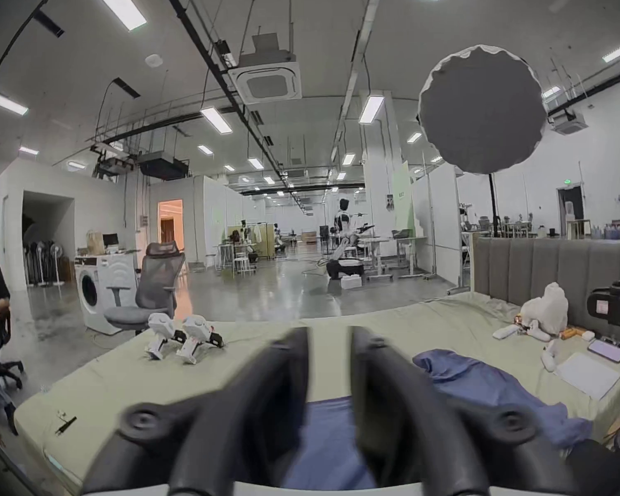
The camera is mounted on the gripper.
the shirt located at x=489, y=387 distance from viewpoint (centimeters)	45
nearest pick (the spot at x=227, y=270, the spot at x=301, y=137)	spot at x=227, y=270
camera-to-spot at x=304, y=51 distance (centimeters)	417
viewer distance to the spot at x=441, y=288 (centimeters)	297
